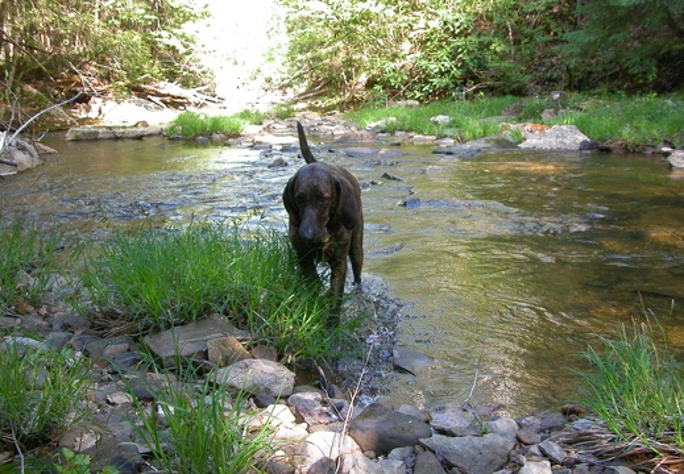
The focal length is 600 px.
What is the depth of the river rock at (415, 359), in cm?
374.0
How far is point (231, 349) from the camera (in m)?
3.129
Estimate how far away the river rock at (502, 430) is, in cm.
271.5
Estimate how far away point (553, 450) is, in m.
2.467
